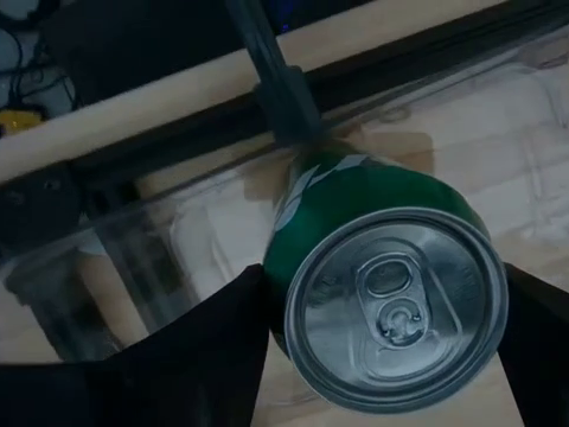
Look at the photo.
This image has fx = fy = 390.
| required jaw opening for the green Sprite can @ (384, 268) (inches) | 2.3 |
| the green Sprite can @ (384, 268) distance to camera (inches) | 3.5 |
